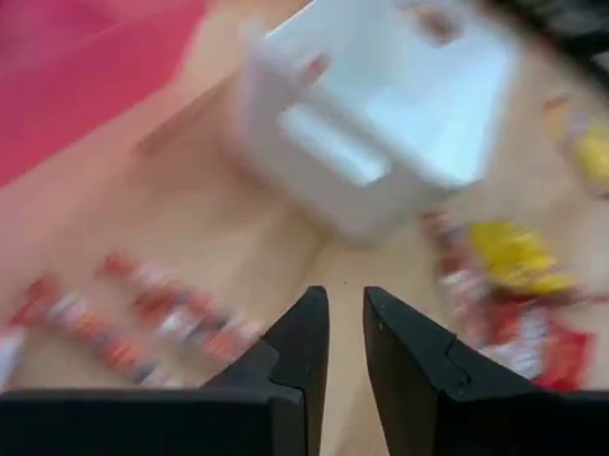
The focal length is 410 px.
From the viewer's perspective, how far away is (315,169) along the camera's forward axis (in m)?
0.224

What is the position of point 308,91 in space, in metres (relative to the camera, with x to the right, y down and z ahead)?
(0.002, -0.063, 0.190)

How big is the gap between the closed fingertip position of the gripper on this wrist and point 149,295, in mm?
113

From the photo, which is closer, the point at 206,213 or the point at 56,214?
the point at 56,214

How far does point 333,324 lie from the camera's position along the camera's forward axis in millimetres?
224

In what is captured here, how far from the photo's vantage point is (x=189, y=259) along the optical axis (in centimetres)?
21.0

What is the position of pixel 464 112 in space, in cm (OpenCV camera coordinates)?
(12.1, -8.7, 30.7)

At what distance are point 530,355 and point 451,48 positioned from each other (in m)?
0.237

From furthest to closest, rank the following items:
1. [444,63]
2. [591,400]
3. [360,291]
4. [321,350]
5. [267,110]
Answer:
[444,63], [360,291], [267,110], [321,350], [591,400]

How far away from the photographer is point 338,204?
23.7 centimetres

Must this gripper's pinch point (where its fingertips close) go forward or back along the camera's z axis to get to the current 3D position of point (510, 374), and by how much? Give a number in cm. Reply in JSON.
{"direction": "back", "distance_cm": 4.7}

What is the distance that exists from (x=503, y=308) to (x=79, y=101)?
10.85 inches

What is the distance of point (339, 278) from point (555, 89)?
17.98 inches

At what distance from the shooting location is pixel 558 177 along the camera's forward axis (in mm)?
407

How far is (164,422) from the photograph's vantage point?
0.117 ft

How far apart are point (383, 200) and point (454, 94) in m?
0.176

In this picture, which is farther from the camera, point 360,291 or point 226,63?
point 226,63

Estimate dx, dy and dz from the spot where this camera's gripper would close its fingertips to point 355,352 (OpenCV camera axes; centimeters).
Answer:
(1.6, 4.8, 11.2)

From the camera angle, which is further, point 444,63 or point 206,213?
point 444,63

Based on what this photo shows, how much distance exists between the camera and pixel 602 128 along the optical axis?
20.28 inches

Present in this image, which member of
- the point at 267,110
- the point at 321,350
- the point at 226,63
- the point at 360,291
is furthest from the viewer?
the point at 226,63

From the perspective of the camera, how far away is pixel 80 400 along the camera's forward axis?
0.035 meters

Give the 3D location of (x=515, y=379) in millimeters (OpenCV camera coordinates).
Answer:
(31, 23, 60)

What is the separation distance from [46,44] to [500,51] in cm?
30.6

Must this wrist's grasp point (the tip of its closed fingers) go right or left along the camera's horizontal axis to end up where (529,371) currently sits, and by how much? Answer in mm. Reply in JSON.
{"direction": "right", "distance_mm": 129}

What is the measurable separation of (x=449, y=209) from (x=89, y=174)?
0.804 feet

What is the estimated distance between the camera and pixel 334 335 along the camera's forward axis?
0.726 ft
